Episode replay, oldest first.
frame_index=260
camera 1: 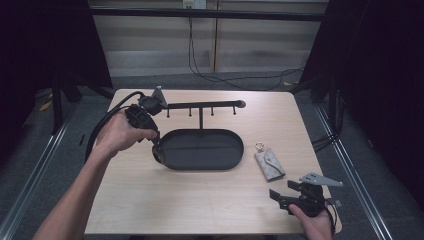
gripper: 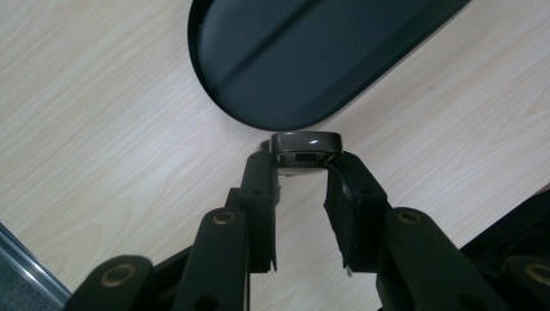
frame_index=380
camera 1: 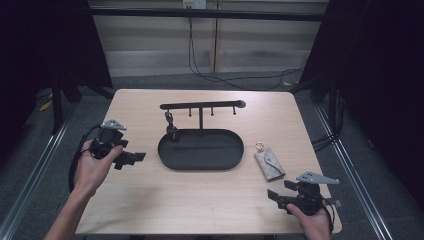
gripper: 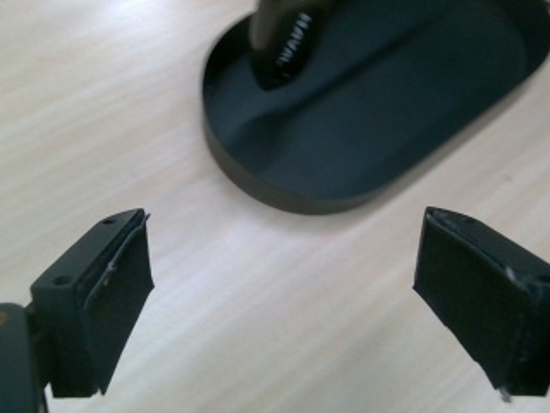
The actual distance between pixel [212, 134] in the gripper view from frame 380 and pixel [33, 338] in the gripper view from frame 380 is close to 7.3 inches.
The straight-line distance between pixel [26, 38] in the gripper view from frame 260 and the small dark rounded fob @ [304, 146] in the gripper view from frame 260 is 11.6 inches.
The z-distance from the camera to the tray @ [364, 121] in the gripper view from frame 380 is 10.8 inches.
